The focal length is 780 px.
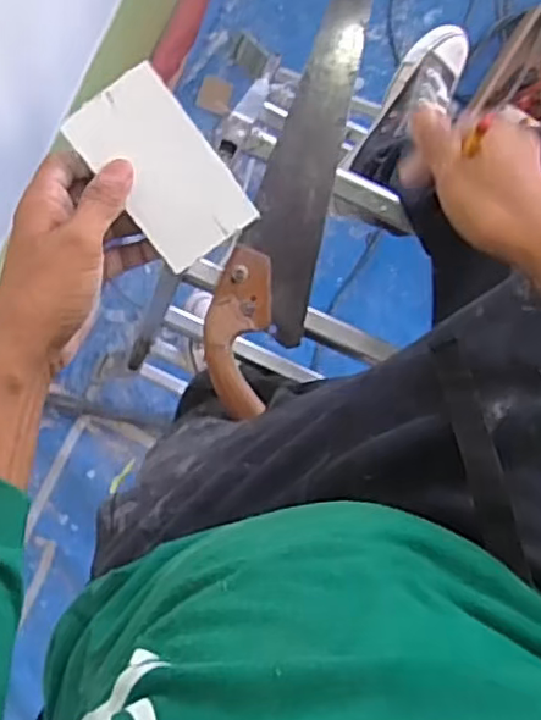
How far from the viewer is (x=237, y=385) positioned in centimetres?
81.0

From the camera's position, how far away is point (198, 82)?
1.722 m

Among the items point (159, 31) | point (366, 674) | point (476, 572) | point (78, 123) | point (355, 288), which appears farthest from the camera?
point (355, 288)

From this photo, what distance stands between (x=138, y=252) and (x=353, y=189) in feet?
1.206

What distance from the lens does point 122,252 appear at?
1.714 feet

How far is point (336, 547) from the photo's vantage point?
415 mm

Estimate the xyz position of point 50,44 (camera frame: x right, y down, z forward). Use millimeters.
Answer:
(-304, -437, 1038)

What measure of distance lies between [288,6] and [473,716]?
1691 mm

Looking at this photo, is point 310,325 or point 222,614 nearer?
point 222,614

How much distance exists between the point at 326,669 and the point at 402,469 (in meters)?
0.267

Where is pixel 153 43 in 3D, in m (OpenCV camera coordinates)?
(-0.257, -0.698, 1.665)

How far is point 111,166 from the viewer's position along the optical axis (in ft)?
1.584

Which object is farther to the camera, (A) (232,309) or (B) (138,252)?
(A) (232,309)

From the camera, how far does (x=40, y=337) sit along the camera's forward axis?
0.445 metres

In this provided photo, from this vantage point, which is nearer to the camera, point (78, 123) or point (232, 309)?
point (78, 123)

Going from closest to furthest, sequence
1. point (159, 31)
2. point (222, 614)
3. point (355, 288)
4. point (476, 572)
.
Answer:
point (222, 614) < point (476, 572) < point (159, 31) < point (355, 288)

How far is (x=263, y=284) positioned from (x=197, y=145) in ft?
1.056

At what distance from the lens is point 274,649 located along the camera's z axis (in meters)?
0.344

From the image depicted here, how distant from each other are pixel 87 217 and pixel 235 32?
4.668ft

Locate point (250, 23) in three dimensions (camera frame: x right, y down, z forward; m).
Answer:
(-0.043, -0.760, 1.717)

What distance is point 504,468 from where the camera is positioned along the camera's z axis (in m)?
0.551

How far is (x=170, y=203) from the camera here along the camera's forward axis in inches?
19.99

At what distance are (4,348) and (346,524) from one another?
8.40 inches
